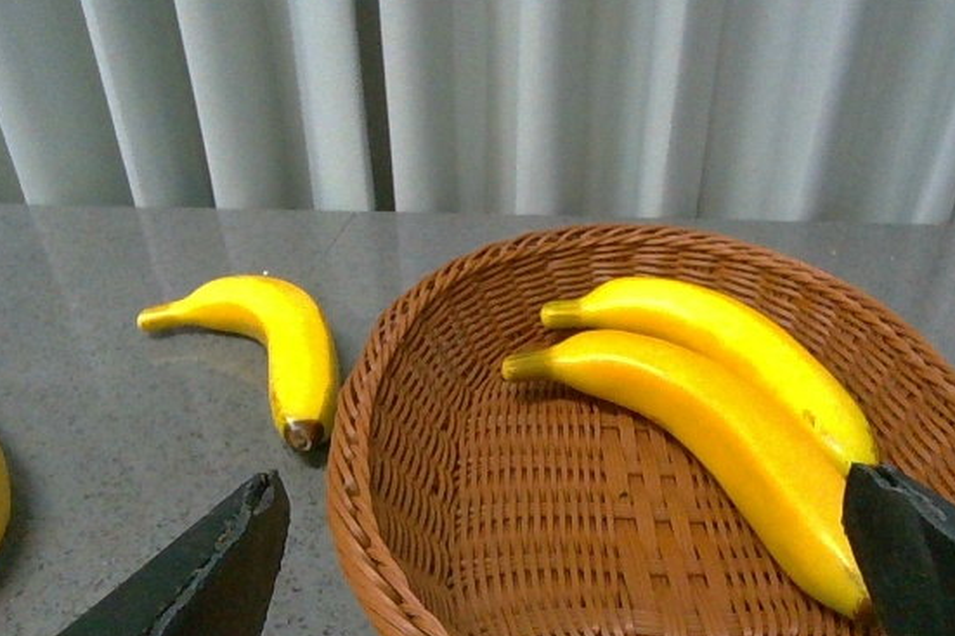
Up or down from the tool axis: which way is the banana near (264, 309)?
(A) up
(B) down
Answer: (B) down
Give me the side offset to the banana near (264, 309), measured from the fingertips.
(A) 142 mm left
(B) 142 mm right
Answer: (A) 142 mm left
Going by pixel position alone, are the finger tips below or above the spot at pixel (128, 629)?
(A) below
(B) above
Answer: (B) above
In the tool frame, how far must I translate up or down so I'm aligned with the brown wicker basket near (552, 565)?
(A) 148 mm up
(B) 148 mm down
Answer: (B) 148 mm down
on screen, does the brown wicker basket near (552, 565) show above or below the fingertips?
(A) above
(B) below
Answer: (B) below
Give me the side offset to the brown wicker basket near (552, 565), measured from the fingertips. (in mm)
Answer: 16 mm right.
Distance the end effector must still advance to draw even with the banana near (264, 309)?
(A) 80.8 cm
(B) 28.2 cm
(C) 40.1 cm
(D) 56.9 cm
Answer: (B) 28.2 cm
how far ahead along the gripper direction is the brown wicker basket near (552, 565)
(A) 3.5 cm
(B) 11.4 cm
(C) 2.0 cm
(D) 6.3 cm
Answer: (B) 11.4 cm
